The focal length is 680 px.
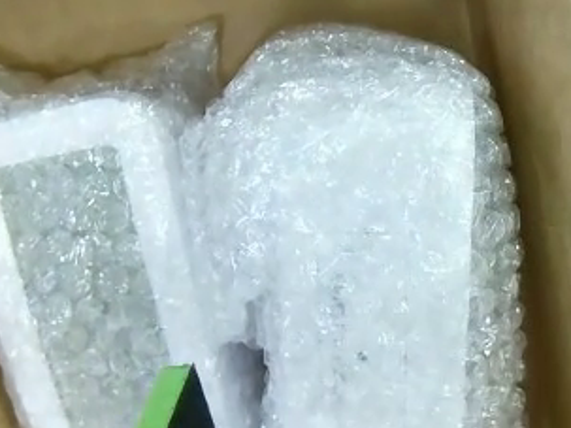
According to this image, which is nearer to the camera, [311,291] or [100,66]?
[311,291]

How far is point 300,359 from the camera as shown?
16.8cm

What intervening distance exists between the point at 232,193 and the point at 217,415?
0.075 meters

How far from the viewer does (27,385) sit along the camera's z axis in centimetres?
20.0

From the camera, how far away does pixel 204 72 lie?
20.9 cm

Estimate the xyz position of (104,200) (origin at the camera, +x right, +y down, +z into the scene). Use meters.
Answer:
(-0.051, -0.003, 0.187)

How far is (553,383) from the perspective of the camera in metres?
0.195

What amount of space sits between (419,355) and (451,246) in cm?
2.9

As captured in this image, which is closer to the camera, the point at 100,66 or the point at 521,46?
the point at 521,46

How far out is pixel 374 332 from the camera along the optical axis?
165 millimetres

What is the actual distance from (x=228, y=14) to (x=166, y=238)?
0.083 meters

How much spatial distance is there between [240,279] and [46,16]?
0.131m

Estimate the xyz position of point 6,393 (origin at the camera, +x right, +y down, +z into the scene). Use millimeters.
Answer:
(-94, 60, 212)

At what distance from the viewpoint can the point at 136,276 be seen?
19.1 cm

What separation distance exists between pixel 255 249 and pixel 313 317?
0.022 metres

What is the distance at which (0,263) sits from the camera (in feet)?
0.632

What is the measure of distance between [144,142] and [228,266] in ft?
0.143

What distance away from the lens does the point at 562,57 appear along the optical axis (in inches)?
5.74

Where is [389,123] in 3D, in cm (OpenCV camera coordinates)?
(2.3, -2.0, 15.3)

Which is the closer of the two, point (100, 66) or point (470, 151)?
point (470, 151)

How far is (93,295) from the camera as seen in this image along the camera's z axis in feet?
0.631
